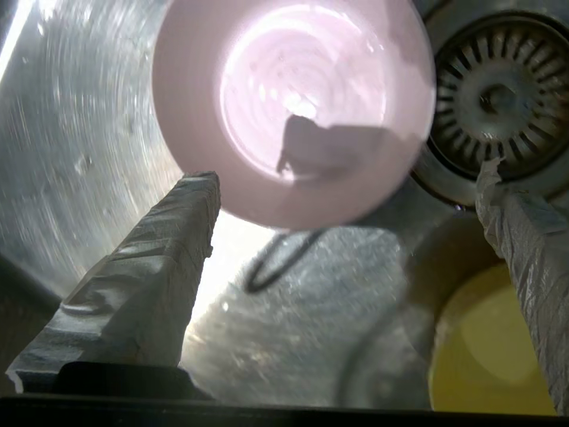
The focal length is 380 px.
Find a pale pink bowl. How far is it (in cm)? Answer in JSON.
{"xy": [294, 82], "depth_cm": 19.5}
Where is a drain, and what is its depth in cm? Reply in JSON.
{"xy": [511, 105], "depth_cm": 19.6}
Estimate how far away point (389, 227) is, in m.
0.224
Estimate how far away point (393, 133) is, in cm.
17.6
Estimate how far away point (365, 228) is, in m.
0.226
